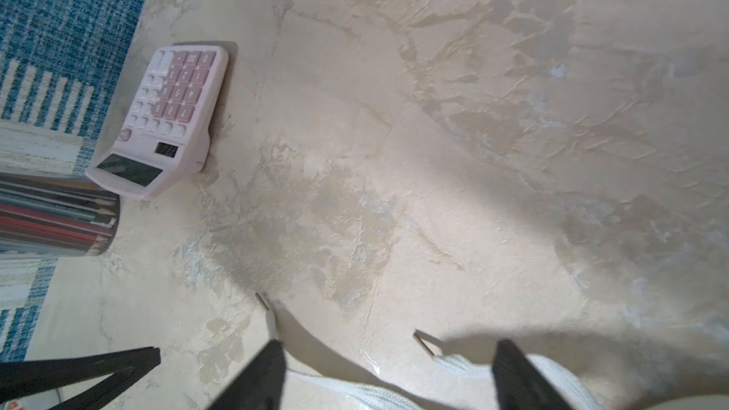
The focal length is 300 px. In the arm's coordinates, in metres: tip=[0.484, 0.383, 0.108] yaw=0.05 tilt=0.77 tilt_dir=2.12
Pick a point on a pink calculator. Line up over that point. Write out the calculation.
Pink calculator: pixel (172, 113)
Spot straight below the gripper: (449, 313)
Error right in the image ≈ -0.242 m
Error up in the image ≈ 0.149 m
Image right, in the arm's axes = (cos(yaw), sin(yaw)) = (cos(0.05), sin(0.05)) = (0.999, 0.050)
Image up, in the arm's axes = (-sin(yaw), cos(yaw)) = (-0.050, 0.999)
Move = error right × image right + error up × image up = -0.242 × (0.999, 0.050) + 0.149 × (-0.050, 0.999) = (-0.249, 0.137) m
New position = tip + move = (0.484, 0.383) + (-0.249, 0.137) = (0.235, 0.520) m
Distance to move = √((-0.249)² + 0.137²) = 0.284 m
Already lined up (within 0.02 m)? 0.284 ≥ 0.02, so no
